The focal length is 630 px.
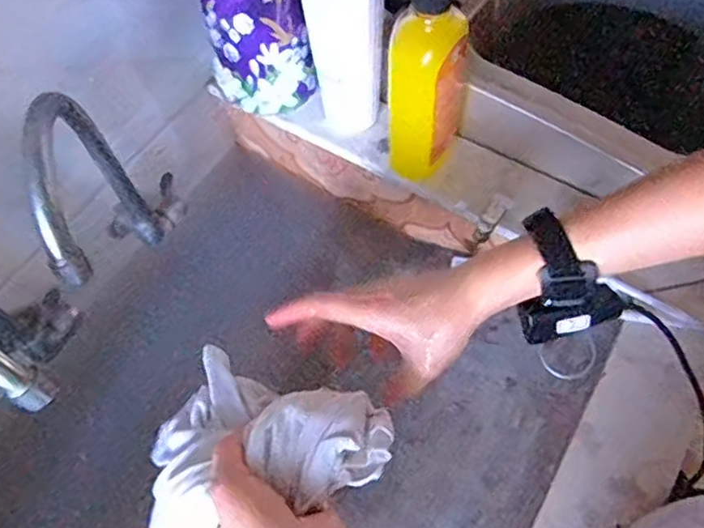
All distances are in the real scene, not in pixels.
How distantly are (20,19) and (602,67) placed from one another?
792 millimetres

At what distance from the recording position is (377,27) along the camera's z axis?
52.5 centimetres

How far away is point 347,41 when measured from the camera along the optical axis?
1.807 ft

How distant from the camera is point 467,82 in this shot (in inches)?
22.62

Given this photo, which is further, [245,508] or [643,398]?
[643,398]

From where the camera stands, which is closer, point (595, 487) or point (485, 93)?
point (595, 487)

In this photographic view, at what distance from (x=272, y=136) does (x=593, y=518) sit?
1.646ft

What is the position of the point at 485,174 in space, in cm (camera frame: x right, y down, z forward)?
(13.1, -8.8, 60.2)

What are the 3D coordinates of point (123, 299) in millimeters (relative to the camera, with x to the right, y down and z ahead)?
(-233, 35, 660)

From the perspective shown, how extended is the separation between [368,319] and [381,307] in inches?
0.50

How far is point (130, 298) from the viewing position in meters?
0.665

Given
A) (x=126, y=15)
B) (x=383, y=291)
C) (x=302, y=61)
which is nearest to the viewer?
(x=383, y=291)

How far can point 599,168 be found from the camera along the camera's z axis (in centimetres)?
56.7

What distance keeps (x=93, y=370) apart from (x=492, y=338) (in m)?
0.385

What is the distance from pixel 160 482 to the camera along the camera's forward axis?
1.438 ft

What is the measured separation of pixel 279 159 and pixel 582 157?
13.87 inches

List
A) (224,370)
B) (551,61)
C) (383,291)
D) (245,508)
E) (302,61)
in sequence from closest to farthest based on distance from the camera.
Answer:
1. (245,508)
2. (383,291)
3. (224,370)
4. (302,61)
5. (551,61)

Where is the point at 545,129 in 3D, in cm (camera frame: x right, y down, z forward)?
(18.1, -12.5, 57.0)

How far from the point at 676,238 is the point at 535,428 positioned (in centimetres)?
21.8

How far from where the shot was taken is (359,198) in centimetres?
71.3

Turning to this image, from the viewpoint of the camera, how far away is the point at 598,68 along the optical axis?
93.3 centimetres

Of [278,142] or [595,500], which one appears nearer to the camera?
[595,500]

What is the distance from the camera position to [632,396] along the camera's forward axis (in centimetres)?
50.5
